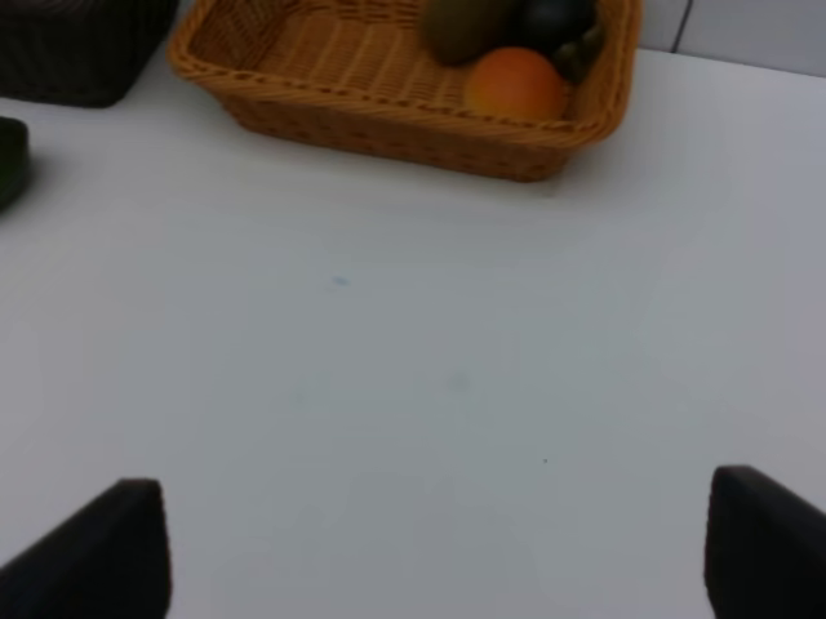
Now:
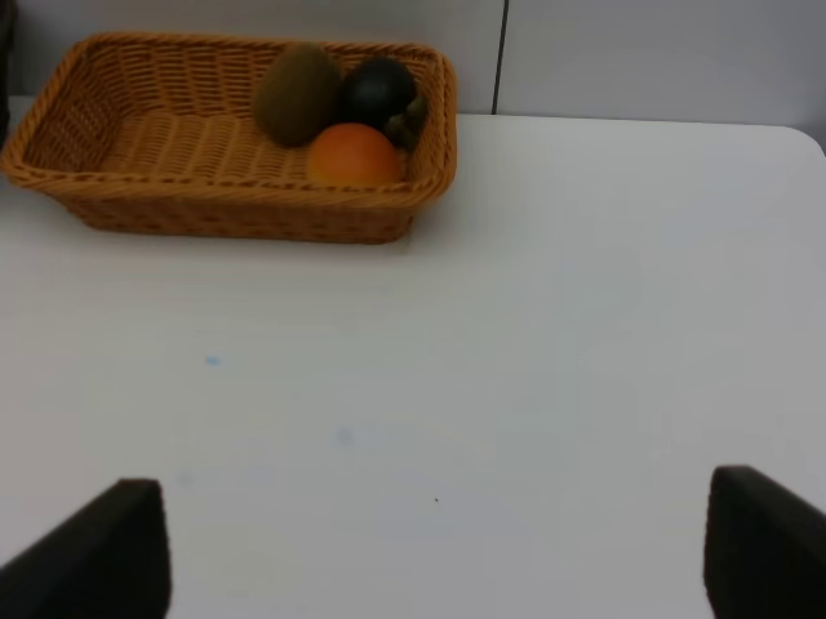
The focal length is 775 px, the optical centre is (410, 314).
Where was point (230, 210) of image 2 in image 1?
[380, 128]
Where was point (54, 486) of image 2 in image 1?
[181, 379]
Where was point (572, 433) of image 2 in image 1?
[706, 419]
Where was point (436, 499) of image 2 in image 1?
[548, 462]
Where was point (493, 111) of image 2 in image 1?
[674, 49]
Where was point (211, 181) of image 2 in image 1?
[366, 95]
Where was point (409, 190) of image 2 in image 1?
[571, 130]
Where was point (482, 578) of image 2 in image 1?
[583, 552]
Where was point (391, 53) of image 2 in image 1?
out of view
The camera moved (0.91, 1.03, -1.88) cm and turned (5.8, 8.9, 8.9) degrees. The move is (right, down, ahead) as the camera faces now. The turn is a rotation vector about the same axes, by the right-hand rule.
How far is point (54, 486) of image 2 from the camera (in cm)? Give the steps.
Same point in image 1: (181, 379)
Lens distortion: small
With the camera's turn undone = (181, 379) rotated by (-5.8, -8.9, -8.9) degrees = (58, 513)
Shift in y = 513 − 486 = 27 px
Pixels from centre = 513 − 314 = 199 px
Depth = (focal length × move down − pixels from centre × move ahead) ÷ shift = (775 × 1.03 − 199 × (-1.88)) ÷ 27 = (798.25 − (-374.12)) ÷ 27 = 1172.37 ÷ 27 = 43.4 cm
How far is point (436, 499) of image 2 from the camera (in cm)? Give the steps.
Same point in image 1: (548, 462)
Lens distortion: small
With the camera's turn undone = (548, 462) rotated by (-5.8, -8.9, -8.9) degrees = (456, 527)
Shift in y = 527 − 499 = 28 px
Pixels from centre = 527 − 314 = 213 px
Depth = (focal length × move down − pixels from centre × move ahead) ÷ shift = (775 × 1.03 − 213 × (-1.88)) ÷ 28 = (798.25 − (-400.44)) ÷ 28 = 1198.69 ÷ 28 = 42.8 cm
